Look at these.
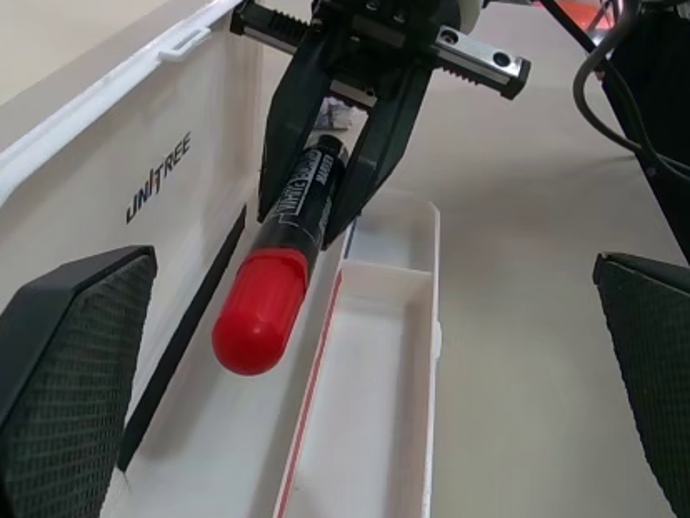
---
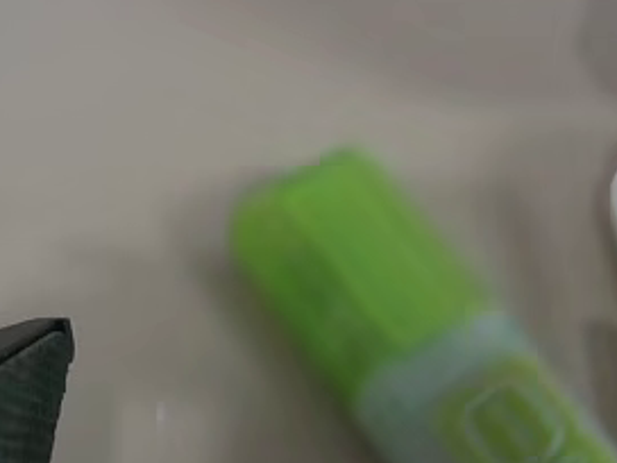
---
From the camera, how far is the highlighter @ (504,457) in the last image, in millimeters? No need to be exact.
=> It's roughly 116 millimeters from the lens.
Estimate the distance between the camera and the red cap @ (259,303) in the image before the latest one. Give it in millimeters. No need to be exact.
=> Looks like 154 millimeters.
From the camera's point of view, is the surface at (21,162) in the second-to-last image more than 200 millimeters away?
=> No
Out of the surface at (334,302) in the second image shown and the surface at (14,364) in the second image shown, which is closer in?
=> The surface at (14,364) in the second image shown, I think.
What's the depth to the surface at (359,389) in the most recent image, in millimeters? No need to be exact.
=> It's 124 millimeters away.
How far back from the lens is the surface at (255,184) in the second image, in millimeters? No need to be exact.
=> Around 144 millimeters.
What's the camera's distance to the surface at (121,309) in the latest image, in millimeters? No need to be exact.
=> About 131 millimeters.
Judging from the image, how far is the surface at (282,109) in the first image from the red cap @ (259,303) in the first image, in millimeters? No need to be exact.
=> Roughly 84 millimeters in a straight line.
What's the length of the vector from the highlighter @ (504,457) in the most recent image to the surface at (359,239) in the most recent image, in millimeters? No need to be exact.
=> I get 37 millimeters.
